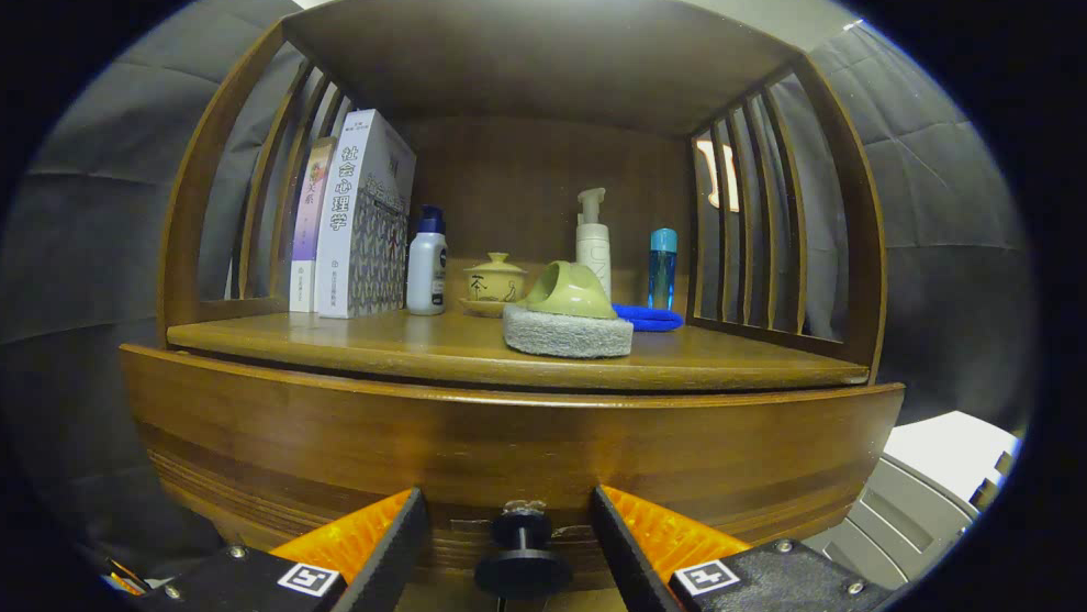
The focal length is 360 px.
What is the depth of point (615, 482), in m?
0.147
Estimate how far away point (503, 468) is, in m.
0.146
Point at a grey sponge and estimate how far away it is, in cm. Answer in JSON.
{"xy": [539, 334], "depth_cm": 19.0}
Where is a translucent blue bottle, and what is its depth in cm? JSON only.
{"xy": [661, 237], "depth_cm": 40.5}
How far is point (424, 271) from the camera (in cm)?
37.0
